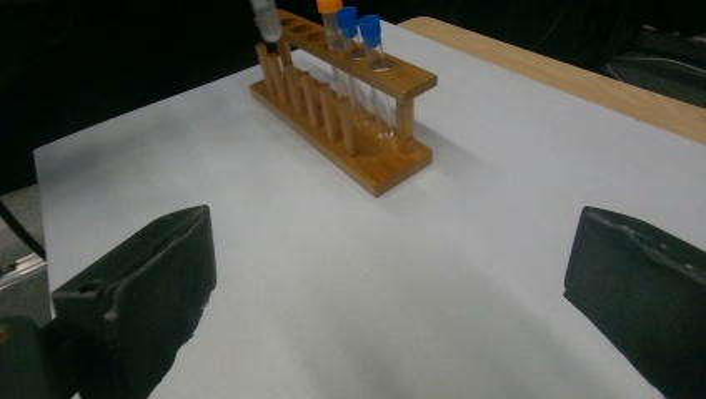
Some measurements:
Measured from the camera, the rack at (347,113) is 29.4 cm away.
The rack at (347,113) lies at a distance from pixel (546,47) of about 139.8 cm.
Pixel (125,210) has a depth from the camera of 32.6 cm.
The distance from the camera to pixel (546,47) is 136.4 cm.
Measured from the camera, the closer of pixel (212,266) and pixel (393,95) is pixel (212,266).
